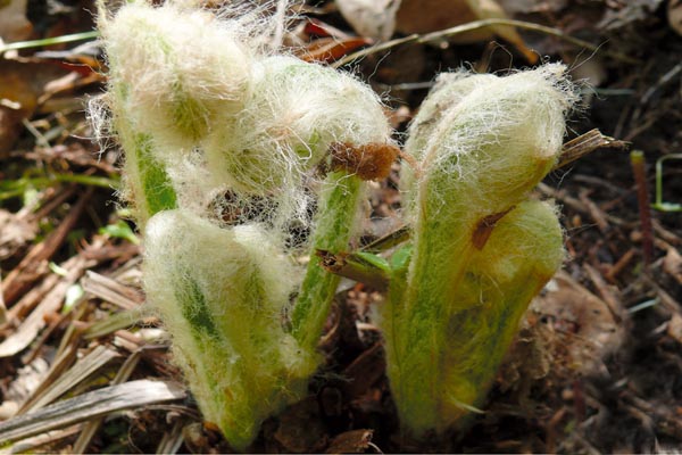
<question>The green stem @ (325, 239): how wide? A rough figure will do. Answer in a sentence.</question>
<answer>The span of the green stem @ (325, 239) from edge to edge is 7 millimeters.</answer>
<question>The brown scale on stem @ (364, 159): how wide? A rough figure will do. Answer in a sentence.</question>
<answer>The span of the brown scale on stem @ (364, 159) from edge to edge is 7 millimeters.</answer>
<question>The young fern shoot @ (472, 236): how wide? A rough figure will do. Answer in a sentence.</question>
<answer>The span of the young fern shoot @ (472, 236) from edge to edge is 32 millimeters.</answer>
